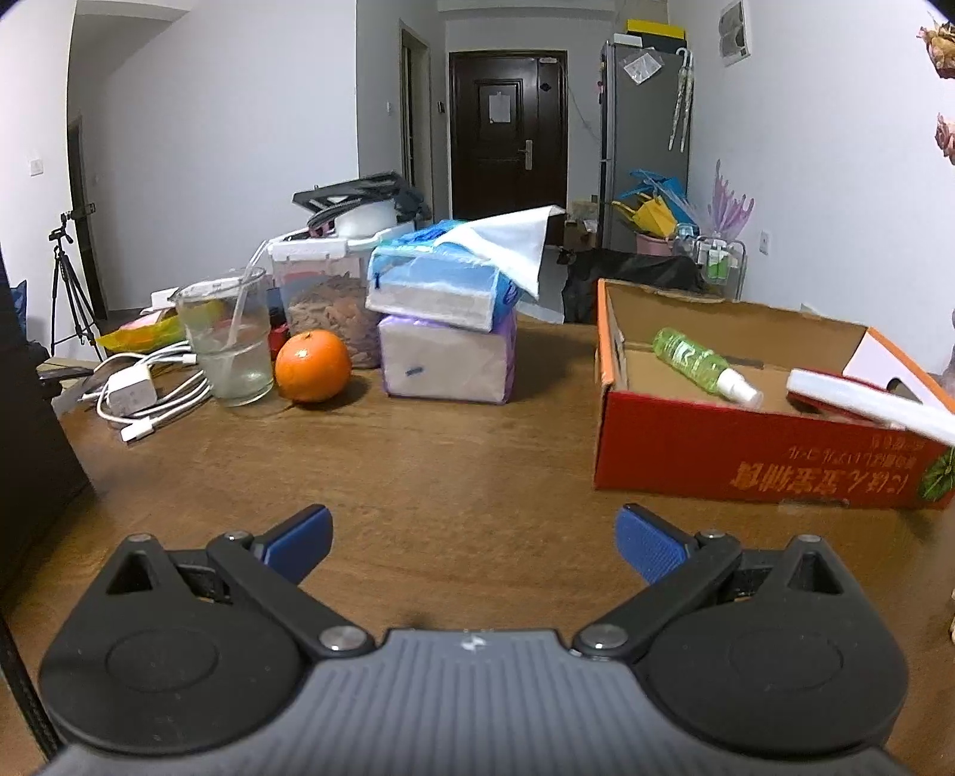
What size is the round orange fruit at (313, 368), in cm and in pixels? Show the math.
Physical size: about 5.7 cm
Opposite edges: (313, 330), (313, 402)
Apparent size = 402 - 330 = 72 px
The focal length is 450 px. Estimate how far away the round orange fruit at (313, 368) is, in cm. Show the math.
Depth = focal length * physical size / apparent size = 450 * 5.7 / 72 = 35.6 cm
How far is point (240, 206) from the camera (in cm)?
237.0
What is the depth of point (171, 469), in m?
0.271
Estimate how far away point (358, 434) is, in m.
0.312
